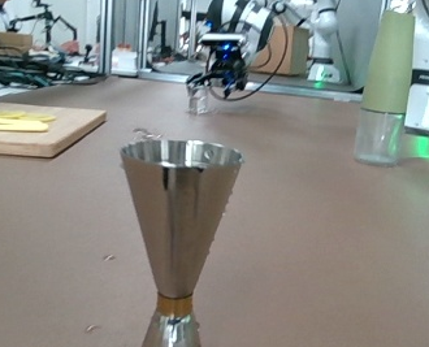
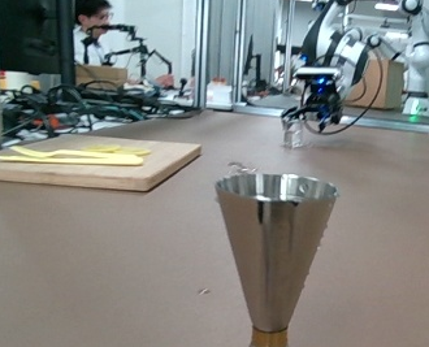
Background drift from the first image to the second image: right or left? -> right
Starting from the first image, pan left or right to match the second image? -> left
